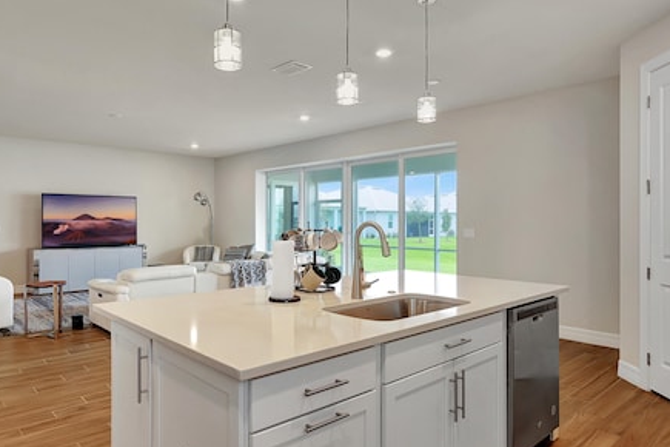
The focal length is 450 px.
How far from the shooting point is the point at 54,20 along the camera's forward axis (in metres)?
3.09

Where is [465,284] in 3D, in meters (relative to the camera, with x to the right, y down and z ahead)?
(0.82, 0.38, 2.89)

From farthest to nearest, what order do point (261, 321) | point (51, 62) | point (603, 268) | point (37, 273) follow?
point (37, 273) → point (603, 268) → point (51, 62) → point (261, 321)

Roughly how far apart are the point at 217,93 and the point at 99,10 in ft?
6.64

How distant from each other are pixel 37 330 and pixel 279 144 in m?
4.85

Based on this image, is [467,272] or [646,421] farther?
[467,272]

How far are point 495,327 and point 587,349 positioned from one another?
3075 millimetres

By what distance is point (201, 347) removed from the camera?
1.39 m

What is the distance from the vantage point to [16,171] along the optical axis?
7537mm

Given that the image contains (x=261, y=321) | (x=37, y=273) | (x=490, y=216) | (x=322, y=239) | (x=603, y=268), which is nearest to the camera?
(x=261, y=321)

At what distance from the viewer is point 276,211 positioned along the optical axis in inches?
353

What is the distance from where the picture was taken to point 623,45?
3.82 m

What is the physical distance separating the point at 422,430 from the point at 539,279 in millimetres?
3897

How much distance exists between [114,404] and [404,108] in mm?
4776

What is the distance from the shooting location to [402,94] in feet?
16.8

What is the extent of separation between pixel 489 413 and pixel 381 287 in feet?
2.88

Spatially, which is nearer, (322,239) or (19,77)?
(322,239)

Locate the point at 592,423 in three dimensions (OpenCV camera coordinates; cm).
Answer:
(165, 129, 301)

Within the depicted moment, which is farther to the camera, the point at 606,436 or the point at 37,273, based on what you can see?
the point at 37,273

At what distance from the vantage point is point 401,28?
3343 mm

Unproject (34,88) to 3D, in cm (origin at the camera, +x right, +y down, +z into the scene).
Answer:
(-319, -143, 467)

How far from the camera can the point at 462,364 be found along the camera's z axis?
200 cm

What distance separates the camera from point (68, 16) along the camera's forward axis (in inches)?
119
